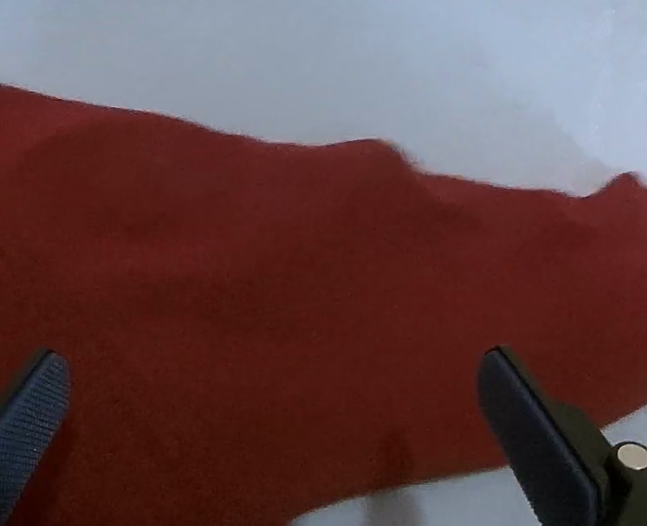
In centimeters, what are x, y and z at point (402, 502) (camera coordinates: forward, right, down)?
(15.1, 2.7, 7.9)

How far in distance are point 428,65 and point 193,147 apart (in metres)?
0.163

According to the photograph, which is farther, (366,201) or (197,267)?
(366,201)

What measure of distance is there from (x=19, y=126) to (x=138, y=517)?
17.3 centimetres

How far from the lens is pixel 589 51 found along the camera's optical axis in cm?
34.8

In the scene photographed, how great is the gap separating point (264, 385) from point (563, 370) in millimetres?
117

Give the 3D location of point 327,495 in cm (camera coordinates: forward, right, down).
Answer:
(14.1, 0.3, 7.1)

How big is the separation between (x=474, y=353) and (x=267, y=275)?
8.1 centimetres

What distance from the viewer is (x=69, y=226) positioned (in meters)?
0.167

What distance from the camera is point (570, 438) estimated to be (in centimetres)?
8.0

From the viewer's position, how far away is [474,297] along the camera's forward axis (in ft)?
0.620

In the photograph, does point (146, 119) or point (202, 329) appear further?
point (146, 119)

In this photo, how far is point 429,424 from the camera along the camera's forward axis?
0.522ft

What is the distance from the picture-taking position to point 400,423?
157mm

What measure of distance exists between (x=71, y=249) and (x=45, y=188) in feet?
0.112

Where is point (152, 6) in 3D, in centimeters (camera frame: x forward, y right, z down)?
(27.6, -10.8, -16.3)

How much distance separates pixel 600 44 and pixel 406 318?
0.348 metres

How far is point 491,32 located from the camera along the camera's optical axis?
32.6 cm

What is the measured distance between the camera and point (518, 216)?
0.714 feet

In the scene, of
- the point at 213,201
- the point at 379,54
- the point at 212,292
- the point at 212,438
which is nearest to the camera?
the point at 212,438

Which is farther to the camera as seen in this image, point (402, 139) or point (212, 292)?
point (402, 139)

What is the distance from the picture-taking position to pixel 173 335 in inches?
6.01

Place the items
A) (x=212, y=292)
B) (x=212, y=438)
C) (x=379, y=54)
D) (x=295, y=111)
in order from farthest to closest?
1. (x=379, y=54)
2. (x=295, y=111)
3. (x=212, y=292)
4. (x=212, y=438)
